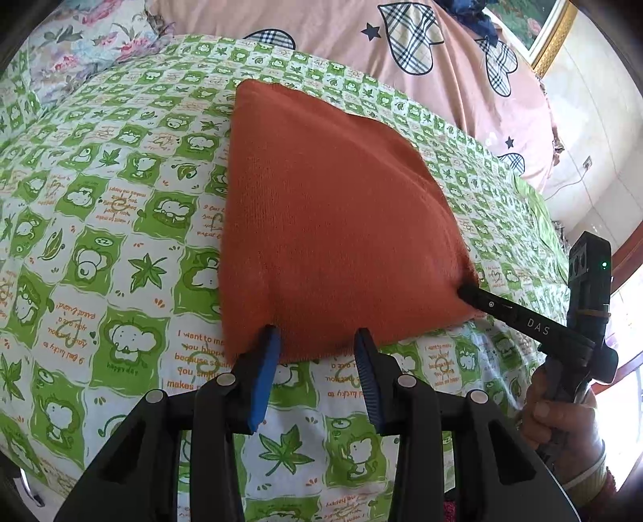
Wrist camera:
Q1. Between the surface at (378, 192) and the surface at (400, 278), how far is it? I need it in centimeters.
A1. Somewhere around 7.3 cm.

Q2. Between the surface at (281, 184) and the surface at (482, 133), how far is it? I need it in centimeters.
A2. Somewhere around 73.9 cm.

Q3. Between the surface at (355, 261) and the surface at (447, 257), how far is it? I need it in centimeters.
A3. Somewhere around 11.3 cm.

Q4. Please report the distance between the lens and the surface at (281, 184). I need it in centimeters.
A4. Around 14.5 cm.

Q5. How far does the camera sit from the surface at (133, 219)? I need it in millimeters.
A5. Close to 134 mm.

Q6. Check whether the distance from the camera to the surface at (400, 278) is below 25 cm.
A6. Yes.

